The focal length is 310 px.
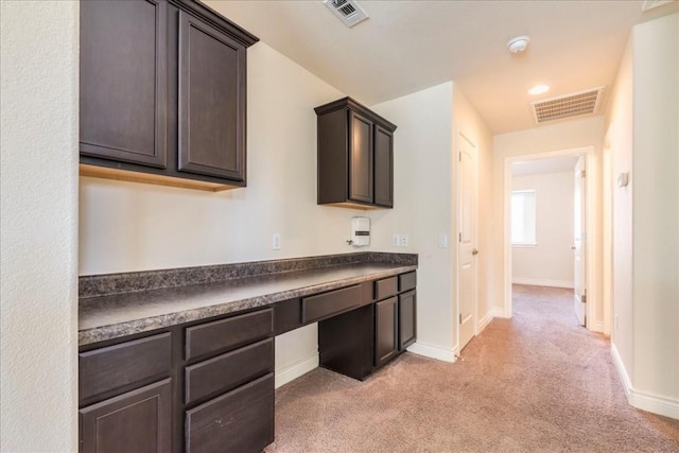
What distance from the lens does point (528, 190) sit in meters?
6.94

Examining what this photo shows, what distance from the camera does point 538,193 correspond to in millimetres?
6828

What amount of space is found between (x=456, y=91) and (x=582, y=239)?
262 cm

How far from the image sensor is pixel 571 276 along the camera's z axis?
21.1 ft

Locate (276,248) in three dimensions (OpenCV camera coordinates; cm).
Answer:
(-49, 17, 240)

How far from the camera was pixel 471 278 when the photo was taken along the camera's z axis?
11.5ft

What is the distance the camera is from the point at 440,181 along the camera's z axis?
2.92m

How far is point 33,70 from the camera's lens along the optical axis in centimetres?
69

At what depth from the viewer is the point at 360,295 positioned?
229 cm

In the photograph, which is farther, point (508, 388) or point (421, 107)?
point (421, 107)

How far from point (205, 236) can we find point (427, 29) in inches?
79.7

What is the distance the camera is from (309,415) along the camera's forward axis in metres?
2.00

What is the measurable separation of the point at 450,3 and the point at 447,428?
2572 mm

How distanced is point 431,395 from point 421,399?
103 millimetres

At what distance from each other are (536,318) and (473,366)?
2.14 m

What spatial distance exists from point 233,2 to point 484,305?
13.3ft

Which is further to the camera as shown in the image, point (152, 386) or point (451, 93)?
point (451, 93)

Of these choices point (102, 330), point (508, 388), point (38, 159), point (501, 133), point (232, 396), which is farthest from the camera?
point (501, 133)

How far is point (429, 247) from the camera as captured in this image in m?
2.98

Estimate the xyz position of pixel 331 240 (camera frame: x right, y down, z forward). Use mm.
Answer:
(-75, 131, 2951)

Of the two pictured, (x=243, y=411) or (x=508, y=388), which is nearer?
(x=243, y=411)

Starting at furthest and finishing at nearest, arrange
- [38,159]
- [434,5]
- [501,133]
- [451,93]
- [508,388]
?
1. [501,133]
2. [451,93]
3. [508,388]
4. [434,5]
5. [38,159]

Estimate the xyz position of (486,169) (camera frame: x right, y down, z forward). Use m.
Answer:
(1.93, -0.75, 4.10)
